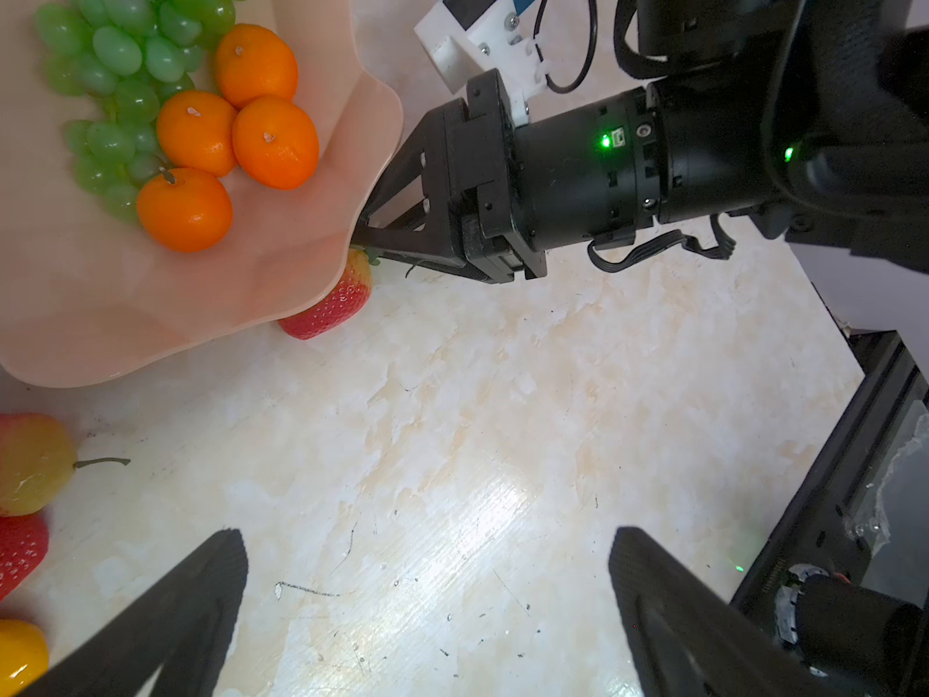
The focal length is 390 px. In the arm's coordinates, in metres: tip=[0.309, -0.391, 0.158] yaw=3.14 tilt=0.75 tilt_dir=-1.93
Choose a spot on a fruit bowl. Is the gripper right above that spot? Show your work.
Fruit bowl: at (103, 361)
Where the gripper would land: (346, 482)
Offset right in the picture ≈ -0.101 m
Offset up in the picture ≈ 0.052 m
Picture right, in the arm's axes = (cos(yaw), sin(yaw)) = (cos(3.14), sin(3.14)) = (-1.000, 0.002)
Picture up, in the arm's axes = (-sin(yaw), cos(yaw)) = (-0.002, -1.000)
Move = offset right * picture right + offset up * picture up = -0.101 * (-1.000, 0.002) + 0.052 * (-0.002, -1.000) = (0.101, -0.052) m
Goal = tip + move = (0.309, -0.391) + (0.101, -0.052) = (0.410, -0.443) m
Length of the move = sqrt(0.101^2 + (-0.052)^2) = 0.114 m
Lined up (within 0.02 m)? 0.114 >= 0.02, so no
